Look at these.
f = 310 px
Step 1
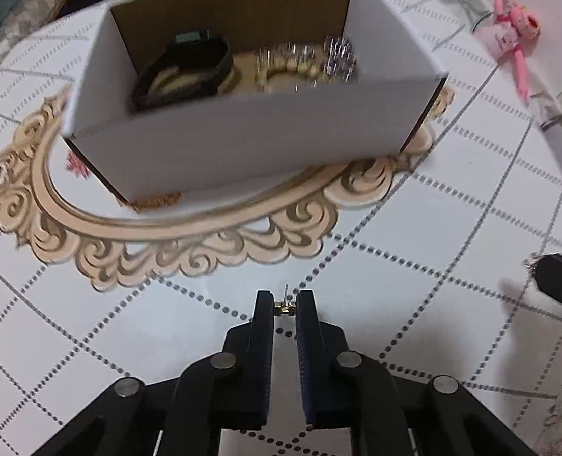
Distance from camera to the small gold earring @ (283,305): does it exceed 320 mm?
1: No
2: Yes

1

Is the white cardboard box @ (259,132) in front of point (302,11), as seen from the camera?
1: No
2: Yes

2

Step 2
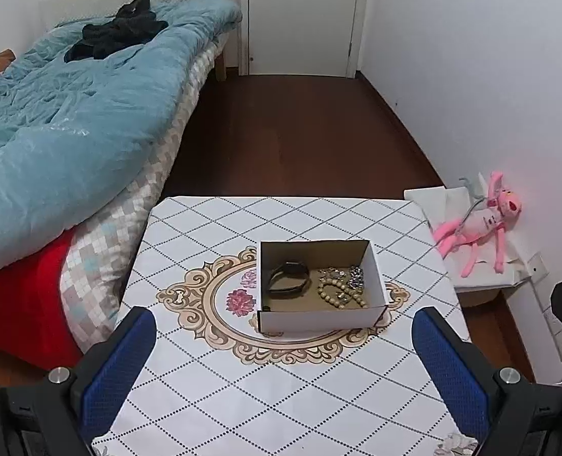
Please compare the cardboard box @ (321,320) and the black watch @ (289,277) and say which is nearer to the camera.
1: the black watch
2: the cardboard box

2

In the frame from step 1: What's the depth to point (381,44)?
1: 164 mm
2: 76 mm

1

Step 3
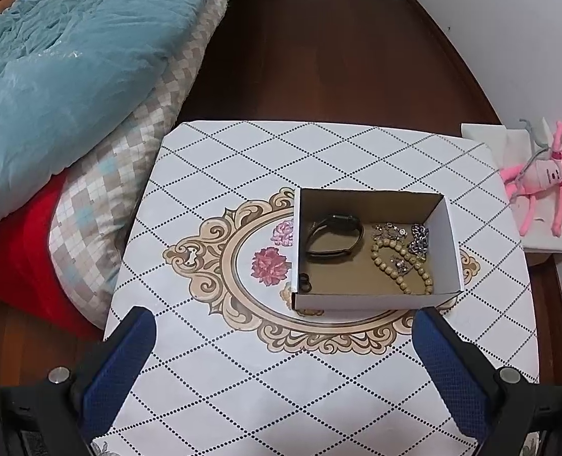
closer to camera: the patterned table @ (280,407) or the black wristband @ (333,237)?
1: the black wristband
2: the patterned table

2

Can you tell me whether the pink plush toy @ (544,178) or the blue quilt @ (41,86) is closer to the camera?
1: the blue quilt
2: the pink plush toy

1

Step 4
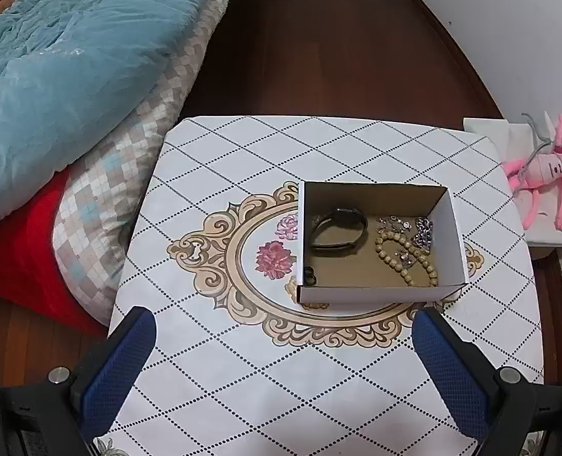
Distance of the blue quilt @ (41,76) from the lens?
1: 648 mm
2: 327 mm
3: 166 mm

2

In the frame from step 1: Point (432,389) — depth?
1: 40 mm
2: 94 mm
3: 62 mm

3

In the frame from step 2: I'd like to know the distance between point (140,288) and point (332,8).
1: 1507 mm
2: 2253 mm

2

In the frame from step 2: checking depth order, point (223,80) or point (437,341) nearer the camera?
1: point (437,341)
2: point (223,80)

1

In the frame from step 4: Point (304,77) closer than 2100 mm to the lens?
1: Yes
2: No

1

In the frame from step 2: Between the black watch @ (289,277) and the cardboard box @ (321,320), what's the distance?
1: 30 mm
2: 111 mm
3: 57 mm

2

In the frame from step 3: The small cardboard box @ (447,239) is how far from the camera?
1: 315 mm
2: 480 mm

1

